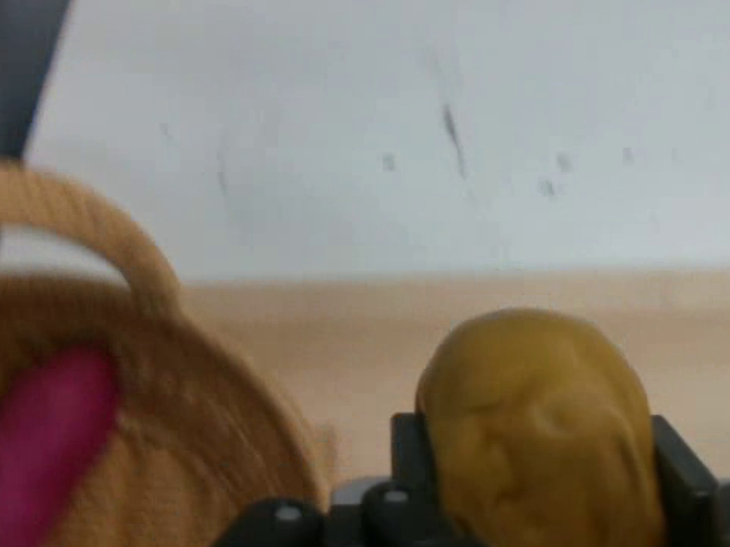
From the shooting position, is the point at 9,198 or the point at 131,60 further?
the point at 131,60

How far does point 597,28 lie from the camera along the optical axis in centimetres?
47.0

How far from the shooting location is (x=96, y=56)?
0.495m

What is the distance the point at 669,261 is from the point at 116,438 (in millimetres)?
255

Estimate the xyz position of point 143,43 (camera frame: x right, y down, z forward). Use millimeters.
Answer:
(-116, -121, 495)

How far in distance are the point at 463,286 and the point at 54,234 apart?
187 millimetres

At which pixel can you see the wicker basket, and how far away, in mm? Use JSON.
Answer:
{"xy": [192, 466], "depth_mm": 381}

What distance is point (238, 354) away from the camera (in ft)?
1.080

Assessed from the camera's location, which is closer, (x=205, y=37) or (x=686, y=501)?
(x=686, y=501)

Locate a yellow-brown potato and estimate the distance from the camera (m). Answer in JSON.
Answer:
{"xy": [544, 449], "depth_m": 0.149}

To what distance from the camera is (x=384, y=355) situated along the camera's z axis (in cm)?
41.7

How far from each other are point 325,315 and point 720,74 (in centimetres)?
22.5

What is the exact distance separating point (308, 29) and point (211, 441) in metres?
0.227

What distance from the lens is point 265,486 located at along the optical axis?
0.362 metres

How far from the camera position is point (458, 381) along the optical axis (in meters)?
0.164

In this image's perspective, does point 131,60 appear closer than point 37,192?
No

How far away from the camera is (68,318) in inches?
14.44

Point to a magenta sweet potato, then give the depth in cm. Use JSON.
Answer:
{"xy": [29, 466], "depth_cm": 35.6}

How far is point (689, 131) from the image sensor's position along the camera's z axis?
0.445 metres

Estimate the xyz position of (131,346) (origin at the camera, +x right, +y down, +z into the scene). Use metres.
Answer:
(-0.093, 0.029, 0.373)
